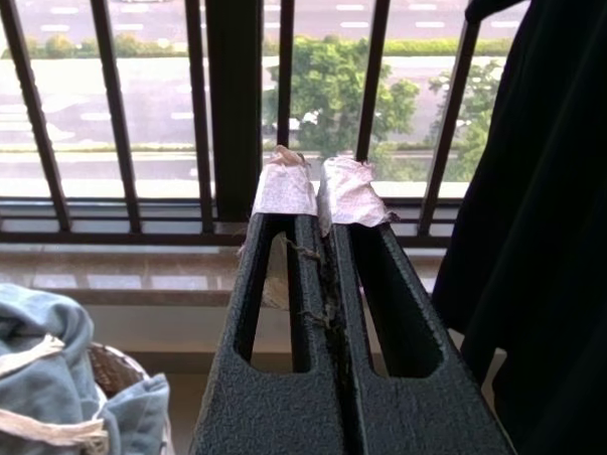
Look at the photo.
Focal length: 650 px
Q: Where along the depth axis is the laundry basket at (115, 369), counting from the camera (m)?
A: Maybe 0.944 metres.
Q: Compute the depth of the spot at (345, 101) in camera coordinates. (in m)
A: 1.021 metres from the camera.
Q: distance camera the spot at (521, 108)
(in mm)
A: I'd estimate 537 millimetres.
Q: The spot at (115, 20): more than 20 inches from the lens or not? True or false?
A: true
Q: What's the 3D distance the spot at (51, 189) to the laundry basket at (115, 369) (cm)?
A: Roughly 33.6 centimetres in a straight line.
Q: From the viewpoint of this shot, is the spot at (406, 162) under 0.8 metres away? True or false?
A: false
